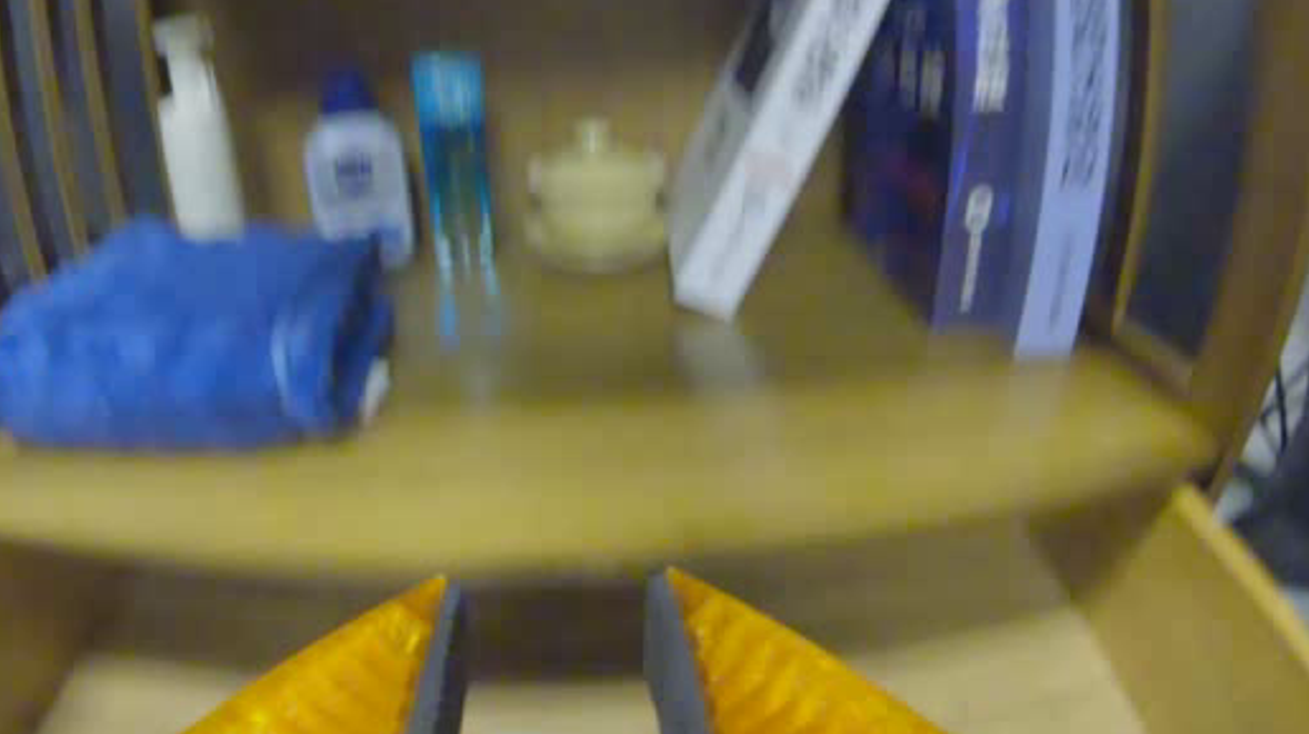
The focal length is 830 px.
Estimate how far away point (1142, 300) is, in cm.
32.6
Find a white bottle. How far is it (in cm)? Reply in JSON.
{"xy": [196, 133], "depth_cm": 45.2}
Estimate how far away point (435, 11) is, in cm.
51.3
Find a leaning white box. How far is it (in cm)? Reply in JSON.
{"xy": [791, 95], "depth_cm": 37.4}
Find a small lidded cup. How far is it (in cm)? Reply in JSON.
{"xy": [596, 196], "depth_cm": 45.9}
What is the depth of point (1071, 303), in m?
0.34
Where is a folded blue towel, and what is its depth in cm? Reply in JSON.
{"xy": [186, 339], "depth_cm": 29.3}
